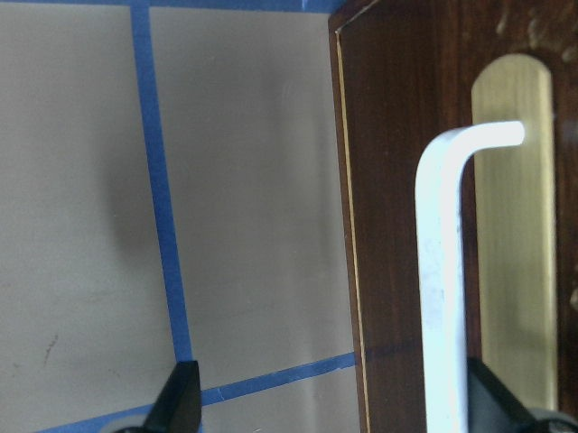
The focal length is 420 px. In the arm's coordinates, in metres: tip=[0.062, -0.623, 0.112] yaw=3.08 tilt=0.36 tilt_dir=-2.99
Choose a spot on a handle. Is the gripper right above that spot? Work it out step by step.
Handle: at (438, 271)
Where the gripper would land: (250, 301)
Error right in the picture ≈ 0.026 m
Error up in the picture ≈ 0.041 m
Picture right, in the arm's axes = (cos(yaw), sin(yaw)) = (cos(3.08), sin(3.08)) = (-0.998, 0.062)
Picture up, in the arm's axes = (-sin(yaw), cos(yaw)) = (-0.062, -0.998)
Move = error right × picture right + error up × picture up = 0.026 × (-0.998, 0.062) + 0.041 × (-0.062, -0.998) = (-0.028, -0.039) m
New position = tip + move = (0.062, -0.623) + (-0.028, -0.039) = (0.034, -0.662) m
Length of the move = √((-0.028)² + (-0.039)²) = 0.048 m
Lined up (within 0.02 m)? 0.048 ≥ 0.02, so no
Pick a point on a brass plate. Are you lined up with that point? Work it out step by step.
Brass plate: at (514, 225)
Where the gripper would land: (250, 301)
Error right in the picture ≈ 0.058 m
Error up in the picture ≈ 0.055 m
Picture right, in the arm's axes = (cos(yaw), sin(yaw)) = (cos(3.08), sin(3.08)) = (-0.998, 0.062)
Picture up, in the arm's axes = (-sin(yaw), cos(yaw)) = (-0.062, -0.998)
Move = error right × picture right + error up × picture up = 0.058 × (-0.998, 0.062) + 0.055 × (-0.062, -0.998) = (-0.061, -0.051) m
New position = tip + move = (0.062, -0.623) + (-0.061, -0.051) = (0.001, -0.674) m
Length of the move = √((-0.061)² + (-0.051)²) = 0.080 m
Lined up (within 0.02 m)? 0.080 ≥ 0.02, so no
